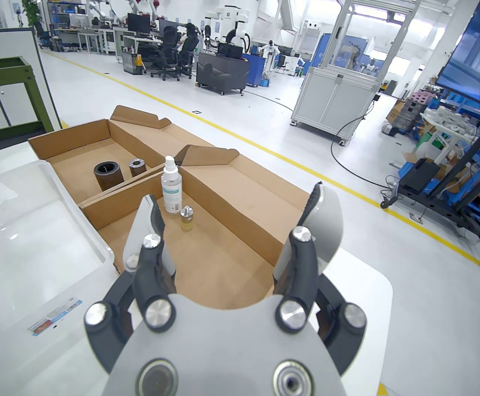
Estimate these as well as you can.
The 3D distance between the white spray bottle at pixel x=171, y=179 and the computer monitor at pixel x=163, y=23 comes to 436.2 centimetres.
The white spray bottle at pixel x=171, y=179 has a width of 3.8 centimetres.
